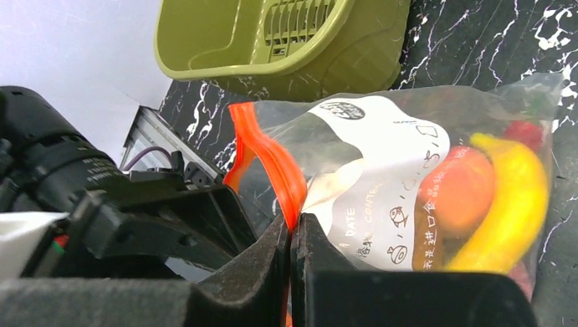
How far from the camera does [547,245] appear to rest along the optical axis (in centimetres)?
30.1

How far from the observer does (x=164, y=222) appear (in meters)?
0.178

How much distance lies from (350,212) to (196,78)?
0.275 m

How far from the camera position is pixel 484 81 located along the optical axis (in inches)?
14.15

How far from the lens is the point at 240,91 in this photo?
0.420 meters

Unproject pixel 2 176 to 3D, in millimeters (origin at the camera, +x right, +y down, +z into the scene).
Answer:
(-153, 7, 203)

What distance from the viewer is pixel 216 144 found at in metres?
0.609

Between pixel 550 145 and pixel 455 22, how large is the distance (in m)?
0.168

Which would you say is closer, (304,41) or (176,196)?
(176,196)

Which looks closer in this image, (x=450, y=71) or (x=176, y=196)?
(x=176, y=196)

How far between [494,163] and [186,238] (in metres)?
0.216

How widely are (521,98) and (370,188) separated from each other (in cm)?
25.5

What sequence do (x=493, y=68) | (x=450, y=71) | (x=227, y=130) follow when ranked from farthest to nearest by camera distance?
(x=227, y=130)
(x=450, y=71)
(x=493, y=68)

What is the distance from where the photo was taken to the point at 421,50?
1.340ft

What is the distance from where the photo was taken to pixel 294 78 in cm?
33.8

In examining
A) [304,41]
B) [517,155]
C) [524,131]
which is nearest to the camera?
[517,155]

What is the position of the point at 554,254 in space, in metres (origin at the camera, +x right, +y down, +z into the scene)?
(0.233, 0.080, 0.297)

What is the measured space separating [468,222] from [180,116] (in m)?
0.573

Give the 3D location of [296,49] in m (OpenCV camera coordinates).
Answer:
(0.011, -0.153, 0.495)

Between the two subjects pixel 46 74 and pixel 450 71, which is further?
pixel 46 74

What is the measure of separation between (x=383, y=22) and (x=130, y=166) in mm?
591

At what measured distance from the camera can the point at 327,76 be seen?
344 millimetres

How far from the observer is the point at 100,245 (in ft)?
0.541
